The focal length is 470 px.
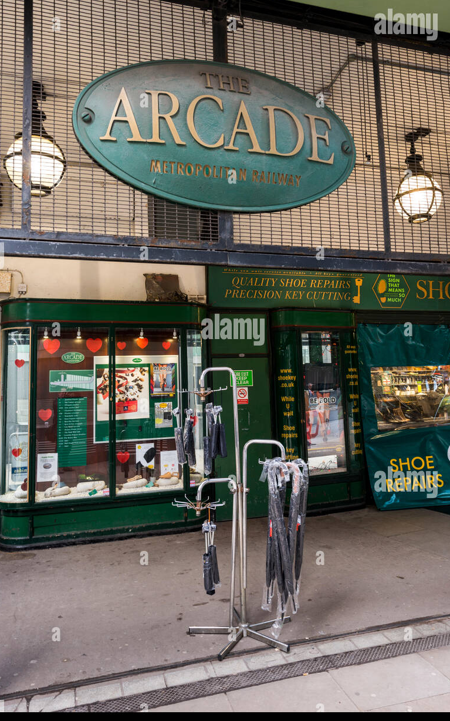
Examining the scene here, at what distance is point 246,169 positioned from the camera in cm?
345

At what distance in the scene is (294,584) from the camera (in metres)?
3.29

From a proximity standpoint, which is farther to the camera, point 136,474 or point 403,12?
point 136,474

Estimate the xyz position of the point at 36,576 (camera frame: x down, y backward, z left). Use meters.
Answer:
(2.27, -4.98, 1.97)

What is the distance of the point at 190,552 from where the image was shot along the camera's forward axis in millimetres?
5563

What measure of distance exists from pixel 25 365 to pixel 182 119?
3969 millimetres

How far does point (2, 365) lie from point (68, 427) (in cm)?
116

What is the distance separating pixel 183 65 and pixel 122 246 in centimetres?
142

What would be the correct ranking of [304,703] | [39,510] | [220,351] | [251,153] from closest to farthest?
[304,703]
[251,153]
[39,510]
[220,351]

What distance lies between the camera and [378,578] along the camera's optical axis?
4589mm

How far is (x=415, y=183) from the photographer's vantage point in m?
4.91

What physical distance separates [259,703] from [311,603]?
1.42 m

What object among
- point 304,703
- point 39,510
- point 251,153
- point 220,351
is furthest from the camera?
point 220,351

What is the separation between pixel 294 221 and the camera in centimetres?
574

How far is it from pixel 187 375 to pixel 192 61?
402 centimetres

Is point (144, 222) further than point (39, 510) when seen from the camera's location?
No

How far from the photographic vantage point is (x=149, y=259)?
10.4ft

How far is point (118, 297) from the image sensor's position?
6.72 meters

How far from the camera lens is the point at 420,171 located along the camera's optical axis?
185 inches

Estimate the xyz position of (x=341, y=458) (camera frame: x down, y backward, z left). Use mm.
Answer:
(1527, -7310, -1814)

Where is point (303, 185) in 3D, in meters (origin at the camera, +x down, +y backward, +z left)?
(-1.34, -3.56, -0.60)

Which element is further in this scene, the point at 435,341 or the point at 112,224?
the point at 435,341

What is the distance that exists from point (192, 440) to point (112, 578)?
1.77m
